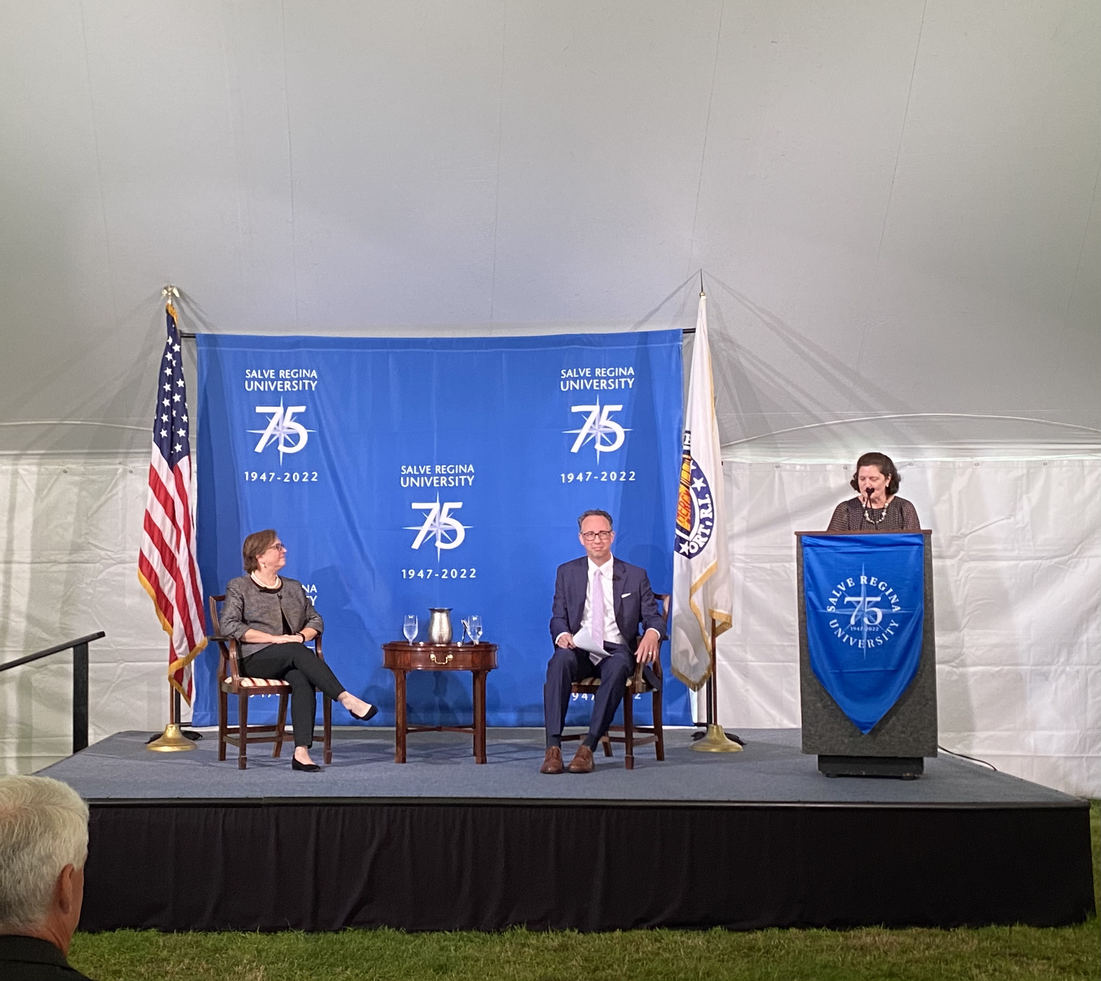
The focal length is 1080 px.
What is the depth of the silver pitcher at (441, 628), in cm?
478.1
